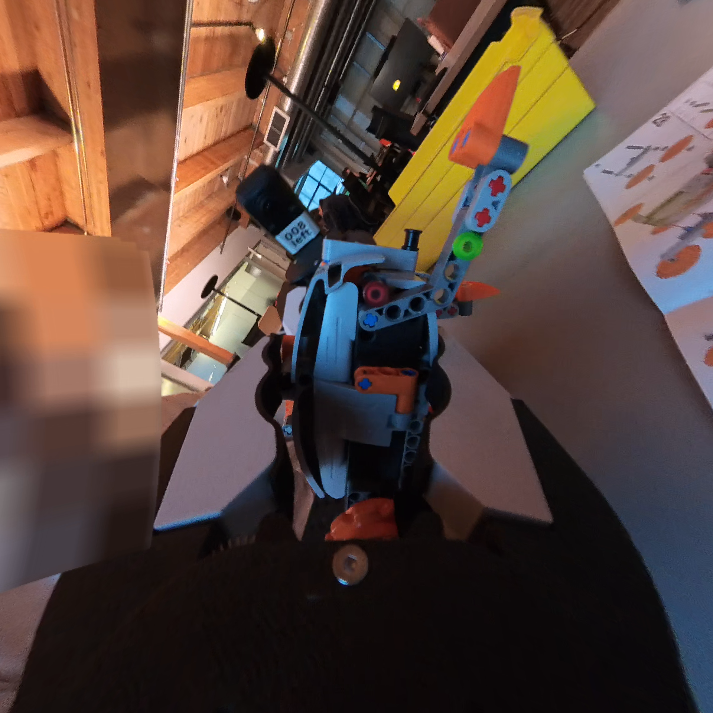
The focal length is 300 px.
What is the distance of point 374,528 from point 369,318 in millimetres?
76

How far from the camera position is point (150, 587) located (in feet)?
0.17

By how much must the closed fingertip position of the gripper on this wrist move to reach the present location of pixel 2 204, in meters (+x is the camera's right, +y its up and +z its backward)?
(-3.185, 1.356, -2.539)

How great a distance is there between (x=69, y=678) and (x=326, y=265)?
112 mm

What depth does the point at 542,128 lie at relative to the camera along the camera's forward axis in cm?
31.5

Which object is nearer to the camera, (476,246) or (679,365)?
(476,246)

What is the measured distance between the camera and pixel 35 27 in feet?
7.30

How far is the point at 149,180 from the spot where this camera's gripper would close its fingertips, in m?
4.00

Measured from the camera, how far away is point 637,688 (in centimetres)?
4.1

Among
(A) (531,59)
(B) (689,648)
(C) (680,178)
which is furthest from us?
(A) (531,59)

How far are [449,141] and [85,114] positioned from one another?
3810 mm

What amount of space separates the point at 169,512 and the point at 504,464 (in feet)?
0.24

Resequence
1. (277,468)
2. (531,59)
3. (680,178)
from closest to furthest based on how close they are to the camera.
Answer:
(277,468) → (680,178) → (531,59)

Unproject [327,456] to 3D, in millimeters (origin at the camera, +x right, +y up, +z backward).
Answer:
(-12, -40, -120)

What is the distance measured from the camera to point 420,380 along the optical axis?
0.11 metres

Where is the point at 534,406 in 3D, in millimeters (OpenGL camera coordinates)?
(110, -31, -185)

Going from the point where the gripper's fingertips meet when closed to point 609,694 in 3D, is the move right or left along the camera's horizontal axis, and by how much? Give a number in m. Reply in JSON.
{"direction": "right", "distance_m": 0.034}

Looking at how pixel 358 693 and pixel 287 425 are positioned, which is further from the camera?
pixel 287 425

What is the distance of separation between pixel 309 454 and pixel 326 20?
7.18m

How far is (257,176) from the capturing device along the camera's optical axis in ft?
0.82

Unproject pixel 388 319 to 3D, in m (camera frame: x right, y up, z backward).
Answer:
(0.011, 0.012, -0.099)

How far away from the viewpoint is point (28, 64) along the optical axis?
2361 millimetres

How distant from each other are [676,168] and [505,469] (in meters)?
0.24

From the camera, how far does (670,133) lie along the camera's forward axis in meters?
0.20

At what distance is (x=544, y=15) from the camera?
2070mm

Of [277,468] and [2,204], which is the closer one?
[277,468]

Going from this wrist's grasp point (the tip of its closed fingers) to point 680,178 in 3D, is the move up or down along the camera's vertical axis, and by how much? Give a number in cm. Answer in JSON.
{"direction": "up", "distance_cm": 9.0}
